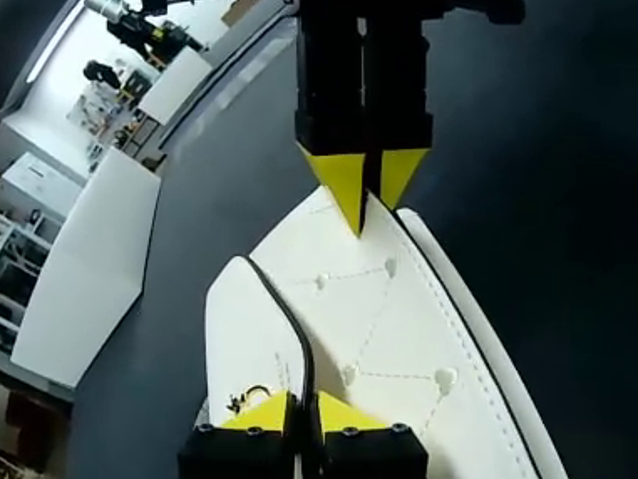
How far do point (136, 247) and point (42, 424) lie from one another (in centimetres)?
406.1

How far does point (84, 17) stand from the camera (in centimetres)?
380.1

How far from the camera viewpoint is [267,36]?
3.311 feet

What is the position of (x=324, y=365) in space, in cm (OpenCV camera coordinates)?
(0.2, 5.4, 14.5)

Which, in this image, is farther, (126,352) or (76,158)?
(76,158)

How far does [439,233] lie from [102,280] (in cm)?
44.5

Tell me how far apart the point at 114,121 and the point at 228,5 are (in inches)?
101.09

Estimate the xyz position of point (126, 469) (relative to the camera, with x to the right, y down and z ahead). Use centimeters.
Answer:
(-20.0, 23.6, 27.1)

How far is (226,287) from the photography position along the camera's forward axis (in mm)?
204

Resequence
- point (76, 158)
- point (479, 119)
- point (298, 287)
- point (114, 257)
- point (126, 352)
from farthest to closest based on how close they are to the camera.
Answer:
1. point (76, 158)
2. point (114, 257)
3. point (126, 352)
4. point (479, 119)
5. point (298, 287)

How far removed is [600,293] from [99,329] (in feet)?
1.946

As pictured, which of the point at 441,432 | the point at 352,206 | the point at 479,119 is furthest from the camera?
the point at 479,119

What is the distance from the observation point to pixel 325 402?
10.5 centimetres

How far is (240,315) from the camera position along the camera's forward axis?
18.2cm

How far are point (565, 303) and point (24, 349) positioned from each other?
0.713m

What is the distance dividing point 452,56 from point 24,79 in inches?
248.07

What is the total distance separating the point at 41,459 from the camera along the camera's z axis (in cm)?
234.4

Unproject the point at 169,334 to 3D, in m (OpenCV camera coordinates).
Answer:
(-0.158, 0.098, 0.343)

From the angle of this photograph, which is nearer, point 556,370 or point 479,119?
point 556,370

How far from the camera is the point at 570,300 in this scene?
12.5cm

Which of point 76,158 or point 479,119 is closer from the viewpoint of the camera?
point 479,119

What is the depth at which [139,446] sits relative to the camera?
0.276 meters

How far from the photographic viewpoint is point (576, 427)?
0.095 meters
